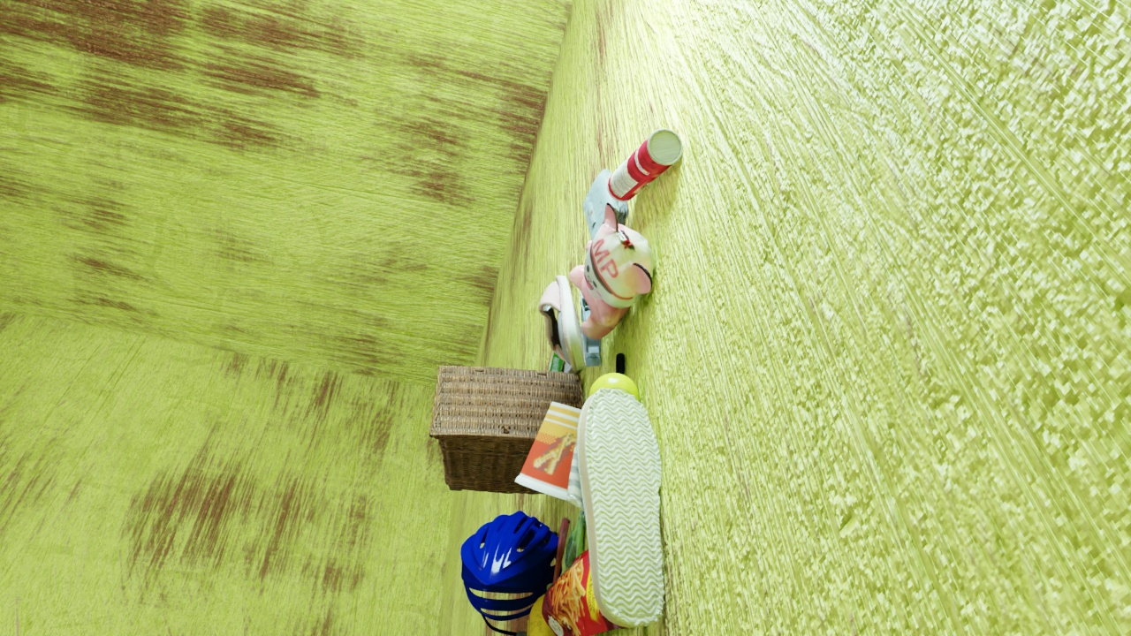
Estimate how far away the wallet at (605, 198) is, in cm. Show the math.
Edge pixels: (607, 169), (590, 237)
Actual size across the line of sight: about 12.1 cm
Size in pixels = sqrt((607 - 590)^2 + (237 - 169)^2) = 70 px
Focal length: about 810 px
Depth = focal length * actual size / size in pixels = 810 * 12.1 / 70 = 140.0 cm
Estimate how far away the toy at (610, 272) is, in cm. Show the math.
Edge pixels: (638, 232), (582, 332)
Actual size across the line of sight: about 16.4 cm
Size in pixels = sqrt((638 - 582)^2 + (332 - 232)^2) = 115 px
Depth = focal length * actual size / size in pixels = 810 * 16.4 / 115 = 115.5 cm
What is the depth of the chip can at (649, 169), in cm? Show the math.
Edge pixels: (609, 192), (678, 136)
Actual size across the line of sight: about 12.9 cm
Size in pixels = sqrt((678 - 609)^2 + (192 - 136)^2) = 89 px
Depth = focal length * actual size / size in pixels = 810 * 12.9 / 89 = 117.4 cm
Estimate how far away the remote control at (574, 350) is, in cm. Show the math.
Edge pixels: (571, 322), (575, 371)
Actual size across the line of sight: about 8.8 cm
Size in pixels = sqrt((575 - 571)^2 + (371 - 322)^2) = 49 px
Depth = focal length * actual size / size in pixels = 810 * 8.8 / 49 = 145.5 cm
